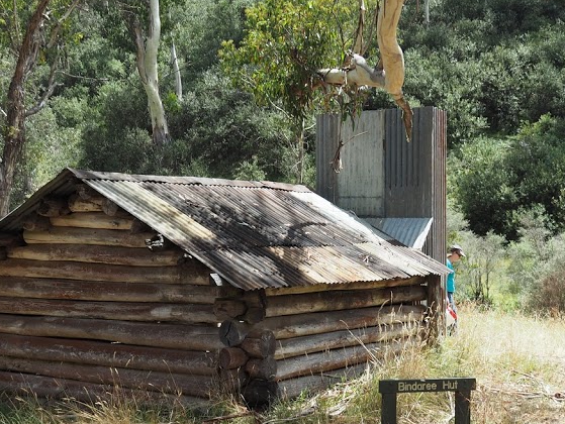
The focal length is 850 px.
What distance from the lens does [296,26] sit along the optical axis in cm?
1710

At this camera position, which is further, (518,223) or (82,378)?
(518,223)

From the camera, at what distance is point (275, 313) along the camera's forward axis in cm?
866

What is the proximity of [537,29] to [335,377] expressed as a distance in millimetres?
31190

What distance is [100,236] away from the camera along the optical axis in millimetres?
9505

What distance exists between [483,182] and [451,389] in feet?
71.3

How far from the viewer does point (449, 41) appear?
3669 centimetres

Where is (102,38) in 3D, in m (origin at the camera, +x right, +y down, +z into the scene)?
(-8.59, -8.25, 41.58)

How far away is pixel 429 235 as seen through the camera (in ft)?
43.2

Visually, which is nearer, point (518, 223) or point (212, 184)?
point (212, 184)

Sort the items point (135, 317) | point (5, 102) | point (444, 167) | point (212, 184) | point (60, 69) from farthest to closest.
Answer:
1. point (60, 69)
2. point (5, 102)
3. point (444, 167)
4. point (212, 184)
5. point (135, 317)

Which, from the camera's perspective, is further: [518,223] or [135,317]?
[518,223]

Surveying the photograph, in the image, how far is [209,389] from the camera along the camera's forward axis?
8498 mm

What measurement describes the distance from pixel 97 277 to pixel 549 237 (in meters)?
16.8

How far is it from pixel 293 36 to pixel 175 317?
26.3 ft

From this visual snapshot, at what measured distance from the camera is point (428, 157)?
13109 millimetres

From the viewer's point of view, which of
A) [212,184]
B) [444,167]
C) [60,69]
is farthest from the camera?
[60,69]

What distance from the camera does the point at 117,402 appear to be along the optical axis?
27.8 ft

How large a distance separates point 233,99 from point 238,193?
22896 mm

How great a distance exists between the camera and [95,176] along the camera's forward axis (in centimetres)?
938

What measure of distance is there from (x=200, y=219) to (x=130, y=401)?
6.99ft

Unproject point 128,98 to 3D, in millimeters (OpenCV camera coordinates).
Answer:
(-6204, -4570, 34949)

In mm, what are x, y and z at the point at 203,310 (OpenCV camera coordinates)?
(-811, 1016, 8712)
